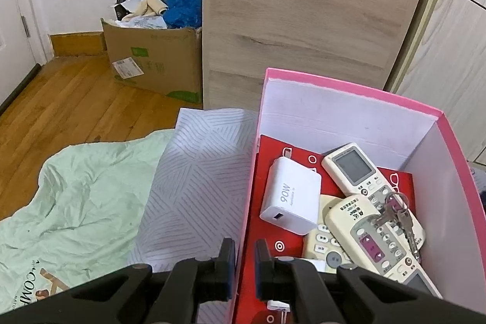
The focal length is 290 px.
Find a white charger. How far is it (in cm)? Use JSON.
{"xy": [291, 201], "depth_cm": 24.3}
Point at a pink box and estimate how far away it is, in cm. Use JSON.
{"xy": [353, 88], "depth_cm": 26.7}
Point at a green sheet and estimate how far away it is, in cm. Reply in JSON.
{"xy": [78, 203], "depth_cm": 61.4}
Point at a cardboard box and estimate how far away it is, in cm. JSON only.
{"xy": [155, 59], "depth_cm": 78.6}
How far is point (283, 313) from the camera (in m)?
0.207
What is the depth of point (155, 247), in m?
0.259
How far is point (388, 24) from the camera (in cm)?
49.3
